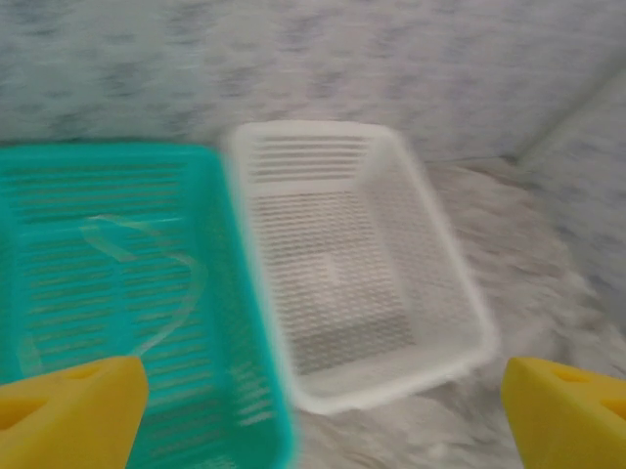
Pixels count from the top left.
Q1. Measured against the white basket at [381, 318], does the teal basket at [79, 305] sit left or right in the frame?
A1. Left.

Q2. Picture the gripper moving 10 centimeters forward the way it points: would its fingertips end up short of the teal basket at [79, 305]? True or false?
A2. True.

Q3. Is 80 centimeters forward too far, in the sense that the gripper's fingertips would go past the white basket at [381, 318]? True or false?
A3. True.

